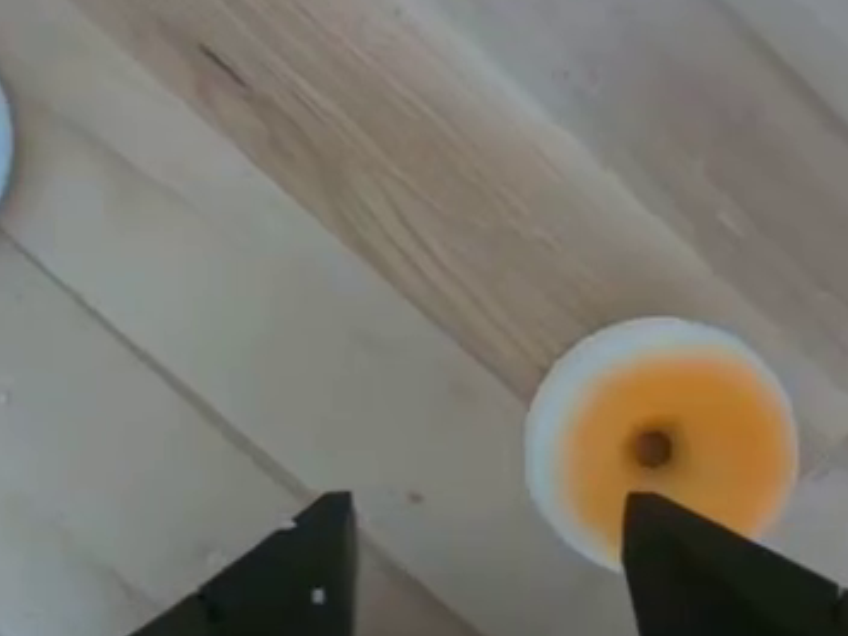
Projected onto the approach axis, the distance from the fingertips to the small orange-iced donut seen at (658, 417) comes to 34 mm.
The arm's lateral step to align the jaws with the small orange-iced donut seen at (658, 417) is 33 mm right.
